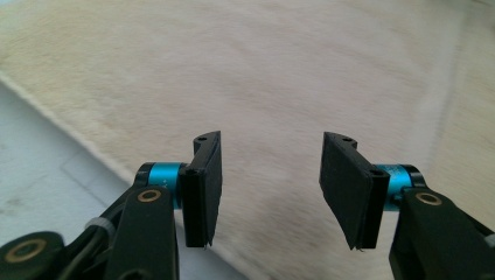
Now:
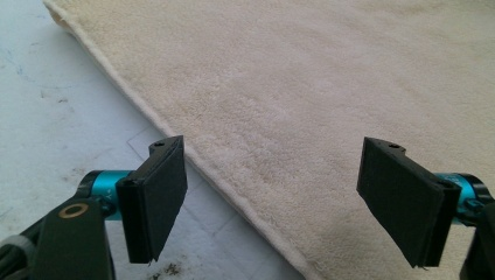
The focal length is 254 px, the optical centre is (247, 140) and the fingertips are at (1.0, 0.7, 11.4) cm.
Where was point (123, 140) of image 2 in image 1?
[55, 166]
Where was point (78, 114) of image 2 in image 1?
[10, 150]
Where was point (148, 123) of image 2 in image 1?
[80, 146]
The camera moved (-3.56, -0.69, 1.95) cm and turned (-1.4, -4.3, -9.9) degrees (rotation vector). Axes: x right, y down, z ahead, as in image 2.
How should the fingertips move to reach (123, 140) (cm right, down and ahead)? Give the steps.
In image 1: (55, 166)
Lens distortion: small
With the camera's turn undone = (55, 166) rotated by (1.4, 4.3, 9.9) degrees = (82, 129)
Shift in x = 82 − 123 = -41 px
Pixels from centre = 82 − 247 = -165 px
Depth = (focal length × move right − pixels from centre × move ahead) ÷ shift = (254 × (-3.56) − (-165) × 1.95) ÷ (-41) = (-904.24 − (-321.75)) ÷ (-41) = -582.49 ÷ (-41) = 14.2 cm
Right of the camera = (x − centre x) × depth ÷ focal length = (123 − 247) × 14.2 ÷ 254 = -6.9 cm
Down from the camera = (y − centre y) × depth ÷ focal length = (140 − 140) × 14.2 ÷ 254 = 0.0 cm
From the fingertips = (right, down, depth) − fingertips = (-6.9, 0.0, 14.2) − (1.0, 0.7, 11.4) = (-7.9, -0.7, 2.8) cm
Would closing now pinch that exact spot? no
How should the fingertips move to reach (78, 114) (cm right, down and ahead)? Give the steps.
In image 1: (10, 150)
Lens distortion: small
With the camera's turn undone = (10, 150) rotated by (1.4, 4.3, 9.9) degrees = (45, 107)
Shift in x = 45 − 78 = -33 px
Pixels from centre = 45 − 247 = -202 px
Depth = (focal length × move right − pixels from centre × move ahead) ÷ shift = (254 × (-3.56) − (-202) × 1.95) ÷ (-33) = (-904.24 − (-393.9)) ÷ (-33) = -510.34 ÷ (-33) = 15.5 cm
Right of the camera = (x − centre x) × depth ÷ focal length = (78 − 247) × 15.5 ÷ 254 = -10.3 cm
Down from the camera = (y − centre y) × depth ÷ focal length = (114 − 140) × 15.5 ÷ 254 = -1.6 cm
From the fingertips = (right, down, depth) − fingertips = (-10.3, -1.6, 15.5) − (1.0, 0.7, 11.4) = (-11.3, -2.3, 4.1) cm
Would closing now pinch that exact spot? no
